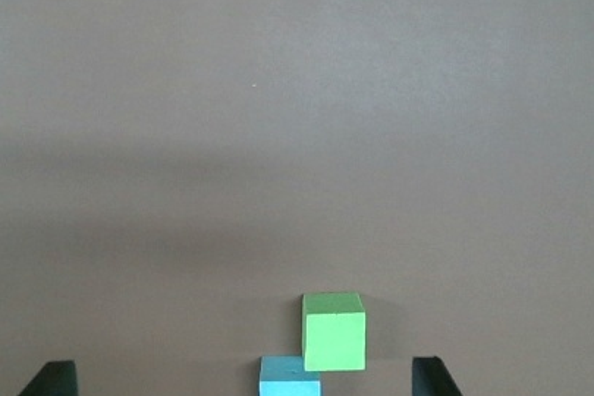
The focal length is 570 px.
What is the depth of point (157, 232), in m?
0.60
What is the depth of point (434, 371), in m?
0.14
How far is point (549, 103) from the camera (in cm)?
59.1
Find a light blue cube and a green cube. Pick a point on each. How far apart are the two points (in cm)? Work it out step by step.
Light blue cube: at (291, 392), depth ~ 56.6 cm
Green cube: at (333, 317), depth ~ 55.7 cm
Difference across the image ~ 8.8 cm
Depth difference = 56.6 - 55.7 = 0.9 cm
Total distance = sqrt(difference across the image**2 + depth difference**2) = sqrt(8.8**2 + 0.9**2) = 8.8 cm
